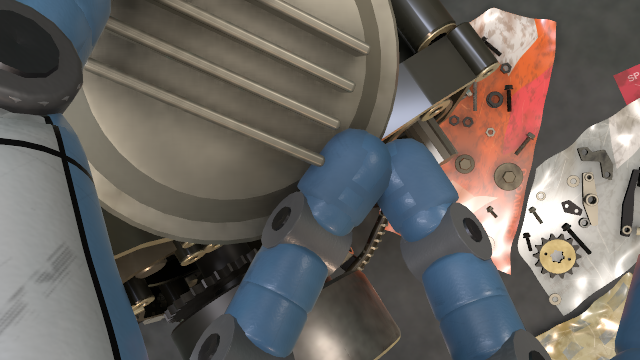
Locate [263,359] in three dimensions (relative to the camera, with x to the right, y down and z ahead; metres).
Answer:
(-0.010, 0.033, 0.108)

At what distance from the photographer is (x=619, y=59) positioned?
2.476 ft

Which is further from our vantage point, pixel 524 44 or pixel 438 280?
pixel 524 44

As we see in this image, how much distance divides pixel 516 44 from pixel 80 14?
0.771m

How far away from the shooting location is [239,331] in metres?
0.107

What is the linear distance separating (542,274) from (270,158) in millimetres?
742

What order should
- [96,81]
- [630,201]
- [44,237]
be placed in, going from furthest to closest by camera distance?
[630,201], [96,81], [44,237]

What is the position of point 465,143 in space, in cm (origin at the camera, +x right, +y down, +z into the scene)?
(19.4, -4.9, 78.9)

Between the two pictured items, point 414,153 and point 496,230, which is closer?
point 414,153

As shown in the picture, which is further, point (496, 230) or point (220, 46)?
point (496, 230)

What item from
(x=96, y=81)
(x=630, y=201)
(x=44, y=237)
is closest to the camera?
(x=44, y=237)

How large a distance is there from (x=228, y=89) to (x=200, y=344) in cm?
4.9

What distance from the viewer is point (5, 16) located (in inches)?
2.44

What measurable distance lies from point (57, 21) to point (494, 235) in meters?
0.773

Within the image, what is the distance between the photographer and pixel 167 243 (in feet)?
0.836

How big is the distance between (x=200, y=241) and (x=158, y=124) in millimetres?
27

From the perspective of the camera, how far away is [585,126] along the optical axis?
0.765 meters

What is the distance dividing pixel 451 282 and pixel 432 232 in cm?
1.1

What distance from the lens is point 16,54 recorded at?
2.37 inches

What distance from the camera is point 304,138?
12.1 cm

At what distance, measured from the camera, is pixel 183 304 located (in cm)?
27.8

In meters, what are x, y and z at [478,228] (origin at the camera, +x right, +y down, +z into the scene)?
(0.033, 0.010, 0.122)

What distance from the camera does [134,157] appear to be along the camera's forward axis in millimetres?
112
